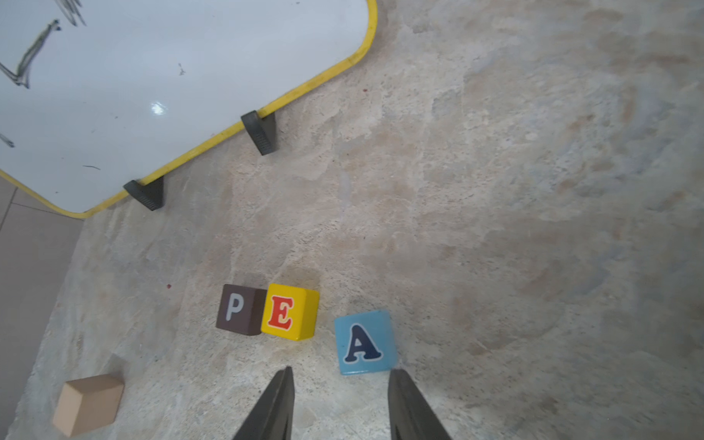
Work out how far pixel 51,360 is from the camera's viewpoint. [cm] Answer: 26.7 cm
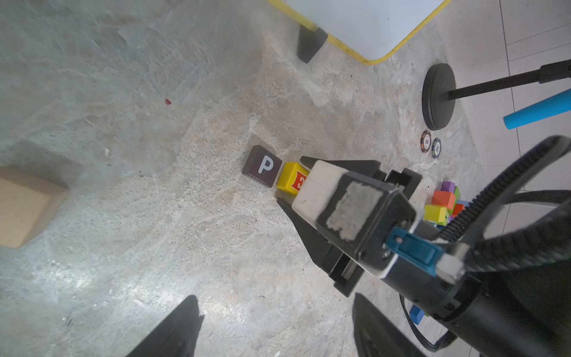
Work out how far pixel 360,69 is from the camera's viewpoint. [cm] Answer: 26.6 cm
